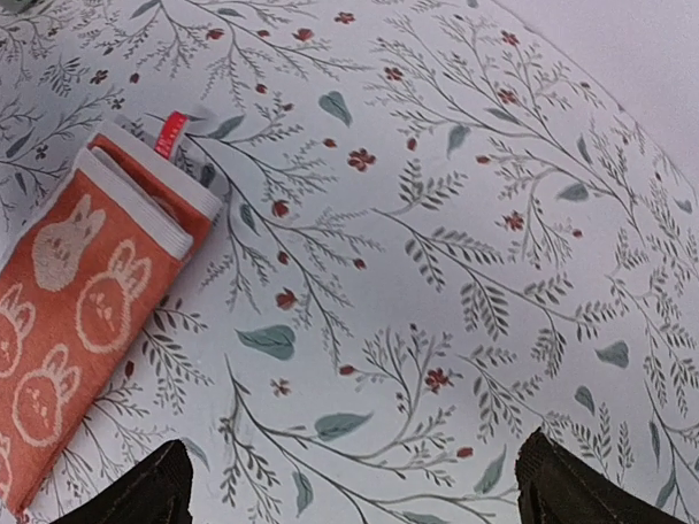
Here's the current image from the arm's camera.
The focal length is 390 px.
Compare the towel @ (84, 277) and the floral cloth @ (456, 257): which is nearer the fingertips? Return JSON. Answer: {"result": "floral cloth"}
